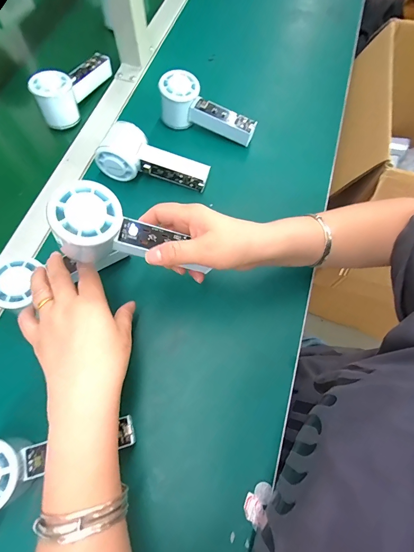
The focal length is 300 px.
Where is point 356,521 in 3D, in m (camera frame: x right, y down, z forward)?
(0.092, 0.152, 0.188)

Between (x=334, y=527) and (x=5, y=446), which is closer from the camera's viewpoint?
(x=334, y=527)

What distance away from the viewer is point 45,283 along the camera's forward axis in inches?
11.34

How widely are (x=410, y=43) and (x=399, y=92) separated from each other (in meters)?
0.202

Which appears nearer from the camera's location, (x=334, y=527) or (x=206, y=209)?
(x=334, y=527)

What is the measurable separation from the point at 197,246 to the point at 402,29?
64.4 cm

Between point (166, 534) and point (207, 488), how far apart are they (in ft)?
0.174

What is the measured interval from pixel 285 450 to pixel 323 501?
0.465 feet

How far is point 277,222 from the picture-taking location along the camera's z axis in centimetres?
30.5

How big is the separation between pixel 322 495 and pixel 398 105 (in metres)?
1.024

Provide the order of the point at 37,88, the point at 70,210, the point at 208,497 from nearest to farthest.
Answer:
the point at 70,210
the point at 208,497
the point at 37,88

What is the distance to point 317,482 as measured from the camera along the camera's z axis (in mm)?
218

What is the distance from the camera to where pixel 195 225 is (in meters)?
0.282

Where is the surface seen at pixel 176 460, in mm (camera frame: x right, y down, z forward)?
(-32, 189, 312)

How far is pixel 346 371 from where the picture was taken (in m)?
0.290

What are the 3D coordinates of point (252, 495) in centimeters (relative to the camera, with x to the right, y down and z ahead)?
(4.5, 21.9, 30.4)

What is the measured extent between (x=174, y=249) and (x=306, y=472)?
205 millimetres

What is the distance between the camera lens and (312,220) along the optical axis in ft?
1.041

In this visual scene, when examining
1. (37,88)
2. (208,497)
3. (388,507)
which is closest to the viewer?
(388,507)

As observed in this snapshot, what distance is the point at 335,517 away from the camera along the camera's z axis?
19.5 centimetres

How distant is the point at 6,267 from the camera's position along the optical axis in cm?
32.2

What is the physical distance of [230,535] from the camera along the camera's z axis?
291mm

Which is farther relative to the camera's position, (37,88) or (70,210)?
(37,88)
